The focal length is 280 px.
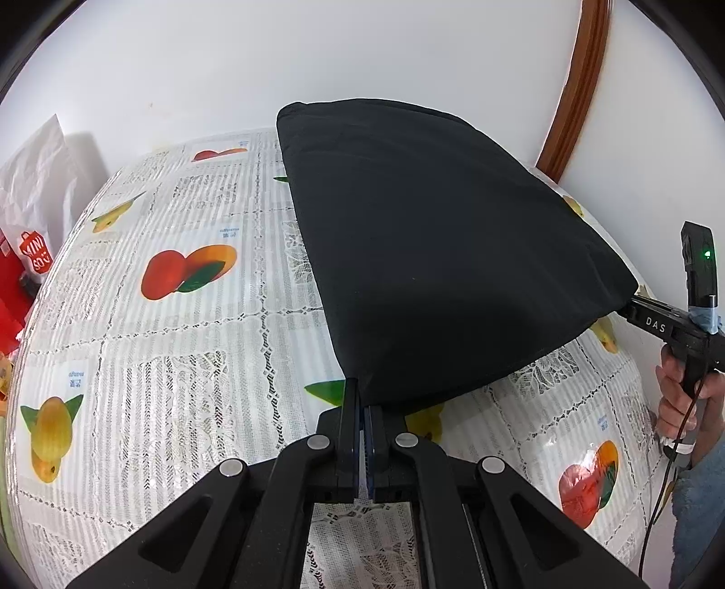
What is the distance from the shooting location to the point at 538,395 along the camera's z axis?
0.158 m

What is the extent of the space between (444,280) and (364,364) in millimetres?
62

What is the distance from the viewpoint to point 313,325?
0.173 metres

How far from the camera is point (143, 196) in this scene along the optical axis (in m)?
0.238

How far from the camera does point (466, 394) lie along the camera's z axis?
15.4cm

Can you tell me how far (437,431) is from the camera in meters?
0.139

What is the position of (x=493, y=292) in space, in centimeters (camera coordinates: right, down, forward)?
(7.5, -1.2, 13.8)

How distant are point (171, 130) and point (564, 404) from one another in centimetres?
63.1

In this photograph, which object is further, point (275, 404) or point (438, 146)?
point (438, 146)

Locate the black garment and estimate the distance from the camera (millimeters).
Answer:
(434, 253), 149 millimeters

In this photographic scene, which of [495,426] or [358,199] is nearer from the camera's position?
[495,426]

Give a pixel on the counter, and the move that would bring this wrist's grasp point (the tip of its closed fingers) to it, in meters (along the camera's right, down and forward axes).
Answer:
(181, 361), offset (-0.107, -0.006, 0.012)

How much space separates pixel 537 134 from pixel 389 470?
31.29 inches

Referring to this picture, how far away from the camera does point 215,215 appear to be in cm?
22.7

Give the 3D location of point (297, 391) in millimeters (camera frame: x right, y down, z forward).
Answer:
(-32, 42, 145)

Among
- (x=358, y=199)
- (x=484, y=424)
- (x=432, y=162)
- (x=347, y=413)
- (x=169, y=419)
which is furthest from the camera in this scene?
(x=432, y=162)

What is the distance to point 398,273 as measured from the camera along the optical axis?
13.7cm

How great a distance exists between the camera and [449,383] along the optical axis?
113 mm

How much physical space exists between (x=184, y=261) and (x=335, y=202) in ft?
0.425
